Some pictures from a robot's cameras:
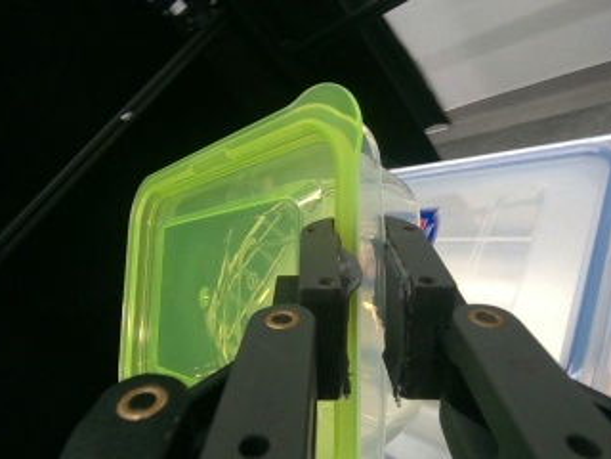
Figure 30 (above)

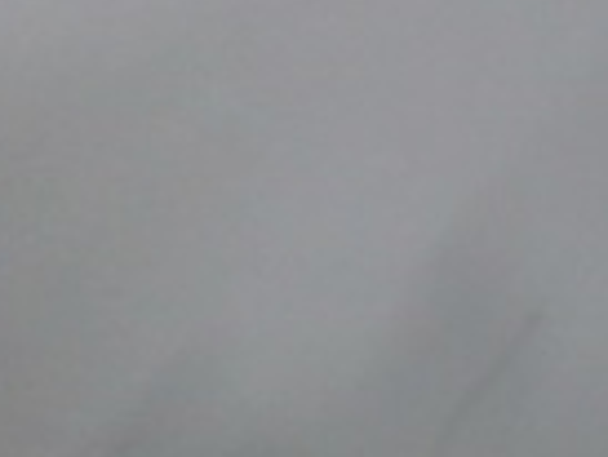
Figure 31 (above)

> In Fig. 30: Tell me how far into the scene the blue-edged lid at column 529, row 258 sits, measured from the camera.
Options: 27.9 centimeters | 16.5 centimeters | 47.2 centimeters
16.5 centimeters
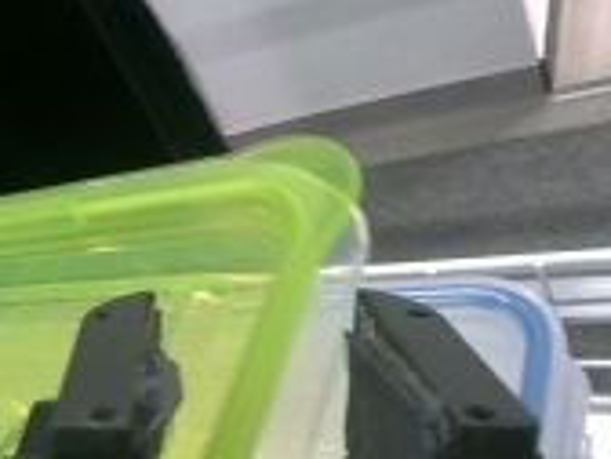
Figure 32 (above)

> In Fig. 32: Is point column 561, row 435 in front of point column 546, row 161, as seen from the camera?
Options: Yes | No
Yes
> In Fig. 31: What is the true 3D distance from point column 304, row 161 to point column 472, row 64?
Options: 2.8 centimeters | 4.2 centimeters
4.2 centimeters
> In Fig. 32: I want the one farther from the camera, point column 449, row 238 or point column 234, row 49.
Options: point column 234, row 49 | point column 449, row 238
point column 234, row 49
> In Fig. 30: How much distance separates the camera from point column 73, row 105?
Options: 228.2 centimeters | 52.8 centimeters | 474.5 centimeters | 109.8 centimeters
109.8 centimeters
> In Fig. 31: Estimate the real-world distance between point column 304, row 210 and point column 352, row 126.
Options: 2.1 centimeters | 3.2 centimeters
2.1 centimeters
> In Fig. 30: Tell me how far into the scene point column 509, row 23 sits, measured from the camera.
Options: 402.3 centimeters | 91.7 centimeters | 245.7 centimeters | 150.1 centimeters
150.1 centimeters
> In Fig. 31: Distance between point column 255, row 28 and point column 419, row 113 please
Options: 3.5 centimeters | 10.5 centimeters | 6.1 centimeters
3.5 centimeters
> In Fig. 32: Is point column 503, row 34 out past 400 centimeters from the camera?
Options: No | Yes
No
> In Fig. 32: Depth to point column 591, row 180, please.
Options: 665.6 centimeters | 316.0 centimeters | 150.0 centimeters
150.0 centimeters
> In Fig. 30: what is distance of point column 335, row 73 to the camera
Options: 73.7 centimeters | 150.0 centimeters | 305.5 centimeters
150.0 centimeters
